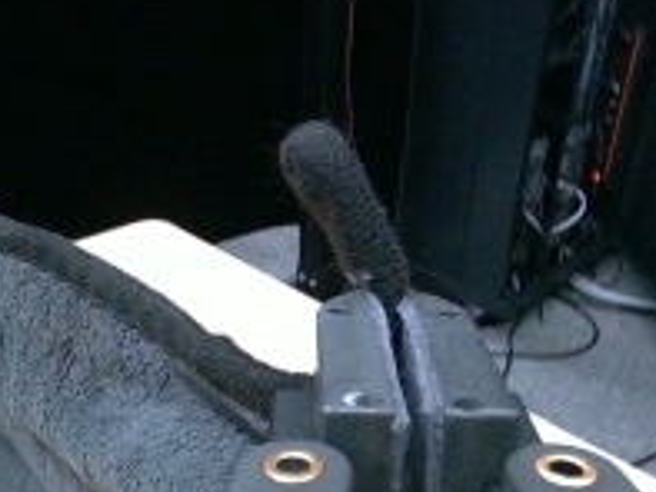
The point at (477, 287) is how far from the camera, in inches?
The point at (477, 287) sits about 71.4 in away.
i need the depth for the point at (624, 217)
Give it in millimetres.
That's 2161 mm.
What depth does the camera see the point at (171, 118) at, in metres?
The depth is 1.656 m.
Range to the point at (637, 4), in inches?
Close to 74.9 in.
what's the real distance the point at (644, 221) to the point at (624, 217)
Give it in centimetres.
11.1 cm or so.
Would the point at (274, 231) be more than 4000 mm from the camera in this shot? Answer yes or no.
No
